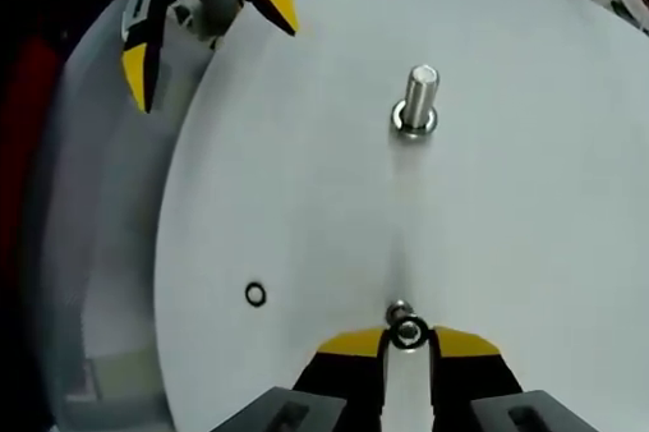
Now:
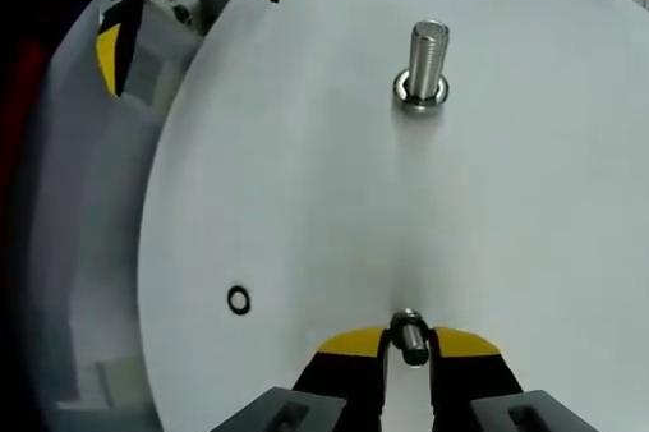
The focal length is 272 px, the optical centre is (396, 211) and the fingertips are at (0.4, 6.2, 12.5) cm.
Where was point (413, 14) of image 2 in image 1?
[410, 38]
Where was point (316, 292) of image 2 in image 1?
[322, 288]
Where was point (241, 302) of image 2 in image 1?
[257, 296]
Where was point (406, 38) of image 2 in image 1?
[404, 77]
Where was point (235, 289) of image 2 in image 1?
[252, 284]
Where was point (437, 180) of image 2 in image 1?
[426, 197]
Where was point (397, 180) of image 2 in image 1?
[393, 197]
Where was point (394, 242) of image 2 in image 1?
[391, 249]
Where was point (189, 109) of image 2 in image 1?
[203, 121]
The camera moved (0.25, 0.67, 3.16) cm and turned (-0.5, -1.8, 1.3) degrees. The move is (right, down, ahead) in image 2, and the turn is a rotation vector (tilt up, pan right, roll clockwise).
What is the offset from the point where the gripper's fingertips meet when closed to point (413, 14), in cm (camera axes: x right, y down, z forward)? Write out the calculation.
Same point in image 1: (410, 38)
Lens distortion: too large to triangulate
Depth ≈ 19.9 cm
Right of the camera ≈ 1.5 cm
Down from the camera ≈ -17.8 cm
From the fingertips = (right, down, depth) - fingertips = (1.5, -17.8, 19.9) - (0.4, 6.2, 12.5) = (1.1, -24.0, 7.4) cm
Between the fingers? no
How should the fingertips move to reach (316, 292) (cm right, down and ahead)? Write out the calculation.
Same point in image 1: (322, 288)
Lens distortion: small
Corrected for the turn = (322, 288) rotated by (0.5, 1.8, -1.3) degrees = (333, 286)
Parallax in x = 333 - 316 = 17 px
Pixels from centre = 333 - 396 = -63 px
Depth = (focal length × move right - pixels from centre × move ahead) / parallax = (272 × 0.25 - (-63) × 3.16) / 17 = (68 - (-199.08)) / 17 = 267.08 / 17 = 15.7 cm
Right of the camera ≈ -4.9 cm
Down from the camera ≈ 5.0 cm
From the fingertips = (right, down, depth) - fingertips = (-4.9, 5.0, 15.7) - (0.4, 6.2, 12.5) = (-5.3, -1.2, 3.2) cm
Between the fingers? no
